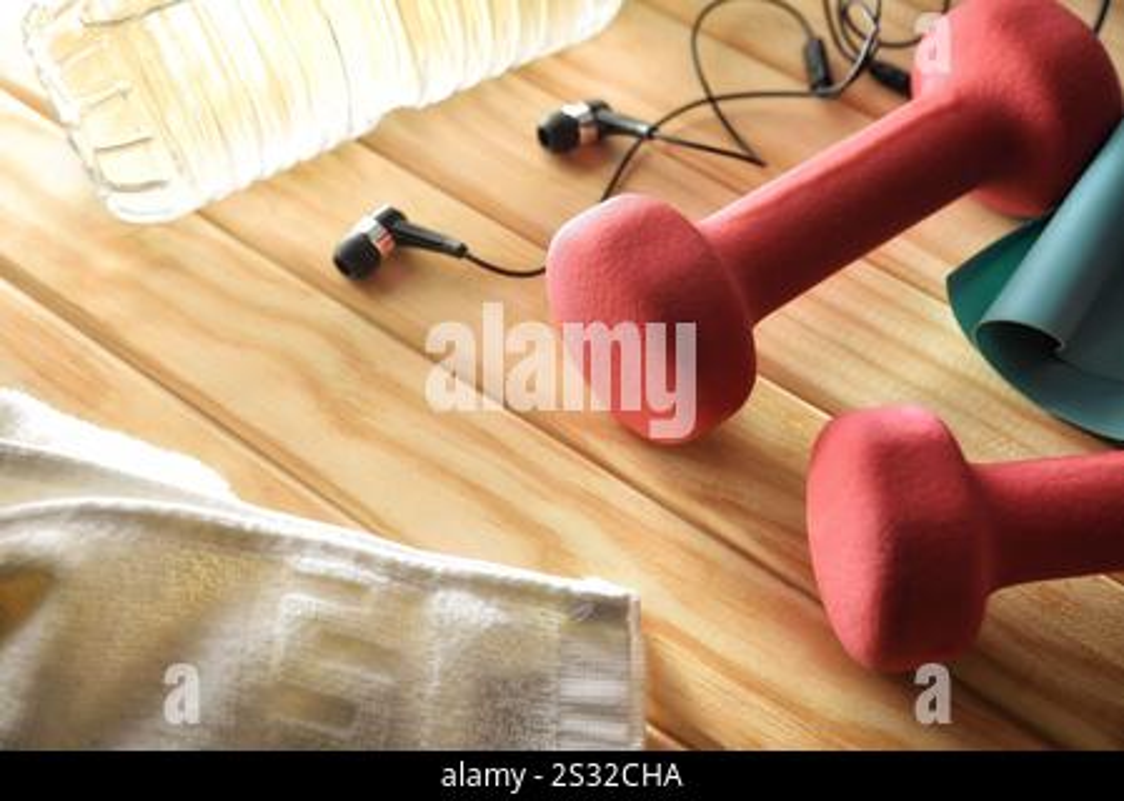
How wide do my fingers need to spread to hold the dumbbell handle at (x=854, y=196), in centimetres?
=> Around 2.8 cm, I'd say.
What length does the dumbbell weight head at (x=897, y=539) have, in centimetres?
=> Somewhere around 5.8 cm.
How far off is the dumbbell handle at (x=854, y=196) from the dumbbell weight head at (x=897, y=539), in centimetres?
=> About 10.5 cm, straight-line.
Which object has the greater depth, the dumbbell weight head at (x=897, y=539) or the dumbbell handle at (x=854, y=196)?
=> The farther one is the dumbbell handle.
